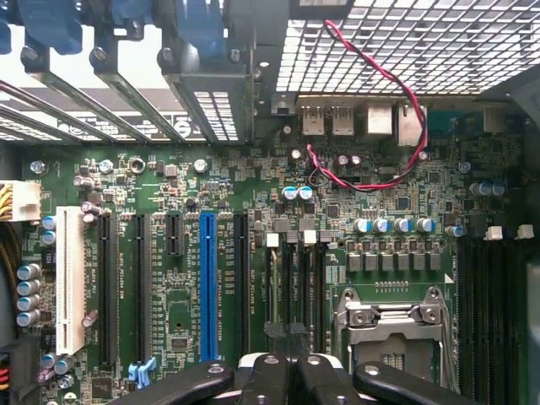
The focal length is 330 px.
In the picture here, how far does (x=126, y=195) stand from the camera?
8.16 inches

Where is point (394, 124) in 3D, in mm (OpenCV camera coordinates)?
(71, -47, 188)

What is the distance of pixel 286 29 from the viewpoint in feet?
0.364

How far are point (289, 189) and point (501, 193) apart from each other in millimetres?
136

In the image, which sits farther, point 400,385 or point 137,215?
point 137,215

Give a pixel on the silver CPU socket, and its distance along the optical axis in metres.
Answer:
(392, 325), 0.205 metres

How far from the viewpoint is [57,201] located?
0.205 m

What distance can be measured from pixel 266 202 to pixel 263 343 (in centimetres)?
8.9

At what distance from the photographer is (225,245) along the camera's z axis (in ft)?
0.688

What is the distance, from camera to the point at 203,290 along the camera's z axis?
0.200 meters

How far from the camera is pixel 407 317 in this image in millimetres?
207

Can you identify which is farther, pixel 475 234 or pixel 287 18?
pixel 475 234

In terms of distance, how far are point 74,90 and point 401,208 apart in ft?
0.616

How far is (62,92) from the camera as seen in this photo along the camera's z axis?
11.8 centimetres

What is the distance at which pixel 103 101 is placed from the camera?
0.432 feet

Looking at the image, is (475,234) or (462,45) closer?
(462,45)

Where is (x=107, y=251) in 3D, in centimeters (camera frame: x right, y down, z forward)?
(-9.7, 2.7, 19.8)

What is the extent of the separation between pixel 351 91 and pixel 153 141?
0.120m
